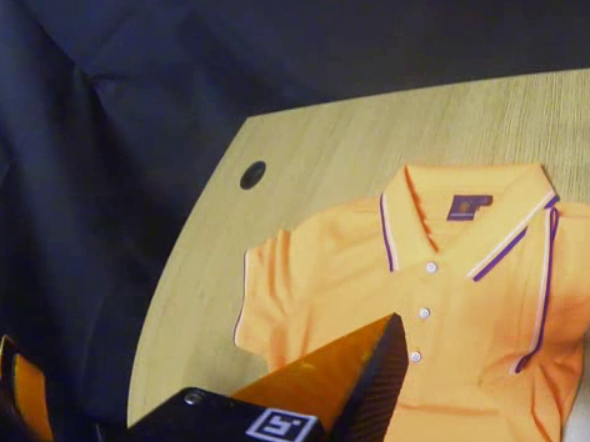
Prompt: the depth at the spot at pixel 434,327, in centimetres? No need to be exact. Spell it out.
Response: Twenty-eight centimetres

Prompt: How far does the spot at pixel 558,60 sit from the spot at pixel 384,49, in centimetres? No need to be exact. Spell it out.
Response: Twenty centimetres

Prompt: distance from camera to the spot at pixel 356,230, in centimetres? No need to be exact. Spell it out.
Response: Thirty-eight centimetres

Prompt: Could you tell me how far apart the spot at pixel 434,327 and the spot at pixel 548,408 really are, in centimetres? No need to be exact. Spell it out.
Response: Eleven centimetres

Prompt: Which one is more in the foreground, the spot at pixel 558,60 or the spot at pixel 351,175?
Response: The spot at pixel 558,60

Prompt: How far away from the viewer does the spot at pixel 384,49 sit, in centimetres? No need to be exact. Spell it out.
Response: Forty-two centimetres

